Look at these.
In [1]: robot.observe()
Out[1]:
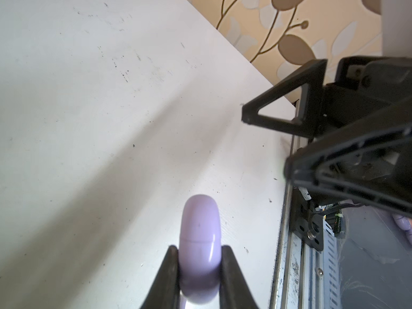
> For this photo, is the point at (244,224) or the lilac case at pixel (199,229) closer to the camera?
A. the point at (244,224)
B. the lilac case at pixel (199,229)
B
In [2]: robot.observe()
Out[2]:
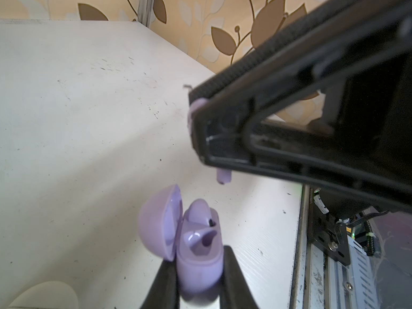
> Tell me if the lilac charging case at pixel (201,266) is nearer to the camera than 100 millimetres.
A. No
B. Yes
B
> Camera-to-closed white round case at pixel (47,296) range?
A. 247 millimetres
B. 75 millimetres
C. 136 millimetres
C
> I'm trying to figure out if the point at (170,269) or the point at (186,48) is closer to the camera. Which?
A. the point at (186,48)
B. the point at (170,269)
B
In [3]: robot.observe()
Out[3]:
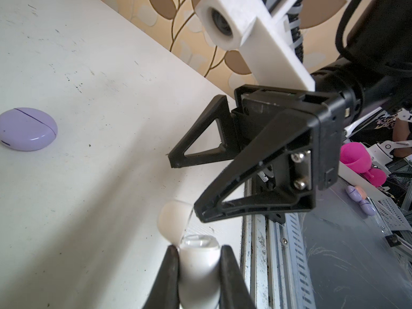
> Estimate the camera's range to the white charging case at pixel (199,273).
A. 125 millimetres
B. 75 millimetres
B
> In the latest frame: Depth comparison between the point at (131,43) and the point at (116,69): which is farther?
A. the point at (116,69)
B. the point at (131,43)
B
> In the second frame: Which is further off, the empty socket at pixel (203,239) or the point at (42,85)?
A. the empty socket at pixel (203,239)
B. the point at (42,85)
B
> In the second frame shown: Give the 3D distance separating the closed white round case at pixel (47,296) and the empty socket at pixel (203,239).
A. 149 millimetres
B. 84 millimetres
A
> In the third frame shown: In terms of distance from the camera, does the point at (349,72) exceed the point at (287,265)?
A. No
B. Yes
A
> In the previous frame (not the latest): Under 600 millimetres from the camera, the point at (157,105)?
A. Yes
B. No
A
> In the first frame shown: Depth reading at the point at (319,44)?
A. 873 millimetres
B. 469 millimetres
B
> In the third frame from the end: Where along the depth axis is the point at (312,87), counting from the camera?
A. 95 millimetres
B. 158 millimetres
B
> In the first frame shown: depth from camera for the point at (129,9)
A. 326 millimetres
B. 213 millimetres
A
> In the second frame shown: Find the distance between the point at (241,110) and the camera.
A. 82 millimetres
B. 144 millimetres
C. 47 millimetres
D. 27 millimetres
C
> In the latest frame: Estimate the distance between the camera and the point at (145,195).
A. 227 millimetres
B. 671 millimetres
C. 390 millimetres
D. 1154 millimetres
A
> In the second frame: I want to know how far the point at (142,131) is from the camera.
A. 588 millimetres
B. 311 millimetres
B
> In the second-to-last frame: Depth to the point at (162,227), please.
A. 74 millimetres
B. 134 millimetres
A
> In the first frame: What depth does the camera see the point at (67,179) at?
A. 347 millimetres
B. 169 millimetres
B
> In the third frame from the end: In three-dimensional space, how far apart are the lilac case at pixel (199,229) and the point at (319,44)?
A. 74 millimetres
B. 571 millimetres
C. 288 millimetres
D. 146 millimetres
B
